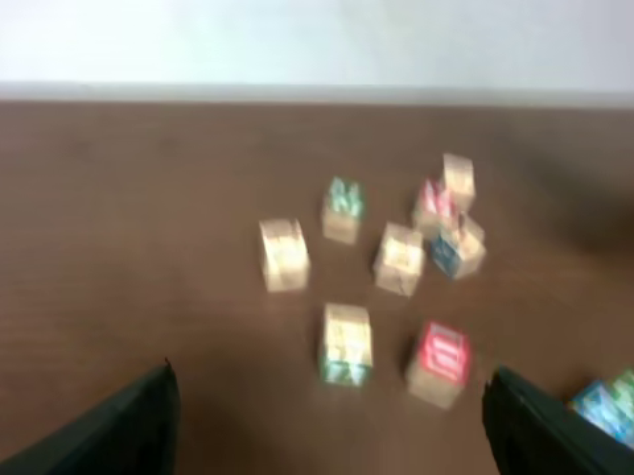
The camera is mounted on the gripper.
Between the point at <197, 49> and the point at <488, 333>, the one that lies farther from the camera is the point at <197, 49>.
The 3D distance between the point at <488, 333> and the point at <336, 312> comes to 130 millimeters.
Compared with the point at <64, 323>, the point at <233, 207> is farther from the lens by 108 millimeters.
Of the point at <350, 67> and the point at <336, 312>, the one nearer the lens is the point at <336, 312>.
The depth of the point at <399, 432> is 261 millimeters.
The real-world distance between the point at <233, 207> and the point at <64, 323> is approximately 162 millimeters.
